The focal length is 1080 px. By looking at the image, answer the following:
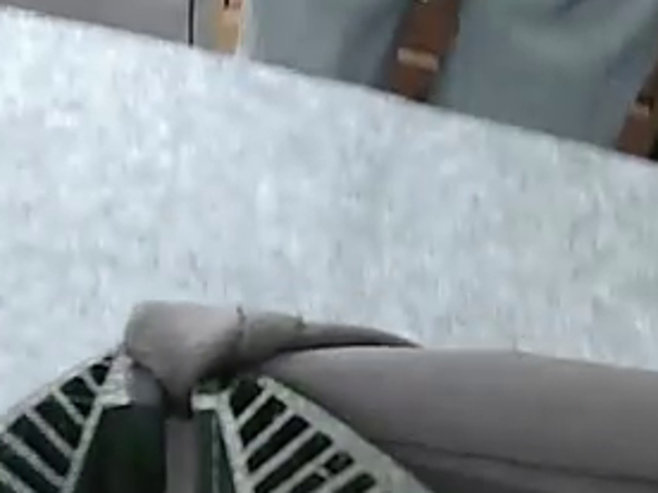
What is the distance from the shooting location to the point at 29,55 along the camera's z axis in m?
0.432

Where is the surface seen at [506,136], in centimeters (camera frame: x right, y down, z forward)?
(6.8, -4.3, 42.7)

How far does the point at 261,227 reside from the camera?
387mm

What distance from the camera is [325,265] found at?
0.379 metres

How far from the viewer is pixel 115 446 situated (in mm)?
116

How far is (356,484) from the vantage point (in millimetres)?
103

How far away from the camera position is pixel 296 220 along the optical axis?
1.284ft

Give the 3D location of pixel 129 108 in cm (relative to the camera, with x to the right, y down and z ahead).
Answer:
(-7.8, -5.4, 41.9)

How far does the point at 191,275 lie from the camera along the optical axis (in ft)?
1.219

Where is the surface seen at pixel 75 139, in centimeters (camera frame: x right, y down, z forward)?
(-9.7, -4.1, 40.6)

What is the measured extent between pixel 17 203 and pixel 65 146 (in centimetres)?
3.2

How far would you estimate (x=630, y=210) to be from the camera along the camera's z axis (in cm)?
40.9

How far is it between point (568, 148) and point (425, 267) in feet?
0.278

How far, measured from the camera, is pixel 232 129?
0.416m
